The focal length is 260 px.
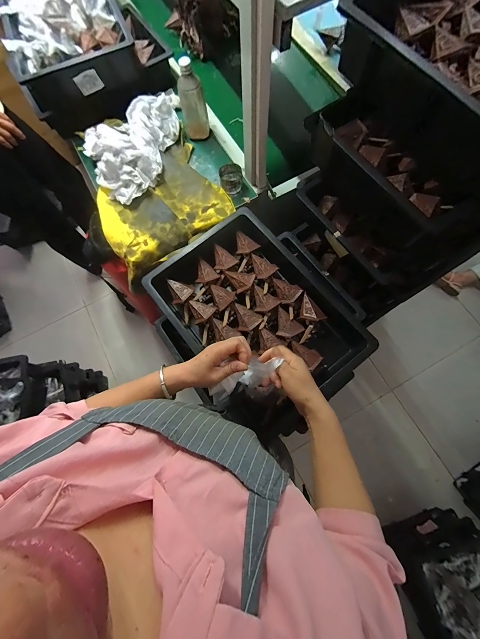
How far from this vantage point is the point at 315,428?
14.82 inches

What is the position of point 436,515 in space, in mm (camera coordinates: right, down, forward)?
(795, 794, 1045)

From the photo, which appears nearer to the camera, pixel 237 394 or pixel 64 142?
pixel 237 394

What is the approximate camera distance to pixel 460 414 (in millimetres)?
1303

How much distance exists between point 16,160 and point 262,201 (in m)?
1.19

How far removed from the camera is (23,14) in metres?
0.71

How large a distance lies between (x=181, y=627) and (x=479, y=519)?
1393mm

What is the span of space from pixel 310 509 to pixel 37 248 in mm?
1914

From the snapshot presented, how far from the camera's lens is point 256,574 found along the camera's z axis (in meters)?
0.17

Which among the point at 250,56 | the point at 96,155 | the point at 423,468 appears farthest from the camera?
the point at 423,468

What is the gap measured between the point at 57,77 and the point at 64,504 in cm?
97.2

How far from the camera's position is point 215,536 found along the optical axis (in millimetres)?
204

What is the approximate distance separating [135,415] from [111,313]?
130.6 centimetres

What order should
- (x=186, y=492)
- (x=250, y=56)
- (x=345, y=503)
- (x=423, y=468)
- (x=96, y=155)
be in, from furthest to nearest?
(x=423, y=468), (x=96, y=155), (x=250, y=56), (x=345, y=503), (x=186, y=492)

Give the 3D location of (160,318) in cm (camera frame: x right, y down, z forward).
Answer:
(-20.7, -0.1, 67.8)

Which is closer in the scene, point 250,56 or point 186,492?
point 186,492

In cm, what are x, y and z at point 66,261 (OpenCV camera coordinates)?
(-99.4, -33.4, 147.9)

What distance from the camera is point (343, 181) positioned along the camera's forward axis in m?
0.66

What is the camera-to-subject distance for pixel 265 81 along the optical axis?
0.52m

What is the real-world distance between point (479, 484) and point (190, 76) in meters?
1.75

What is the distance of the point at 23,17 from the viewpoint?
2.352 feet

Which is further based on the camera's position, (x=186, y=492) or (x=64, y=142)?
(x=64, y=142)

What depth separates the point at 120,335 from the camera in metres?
1.42
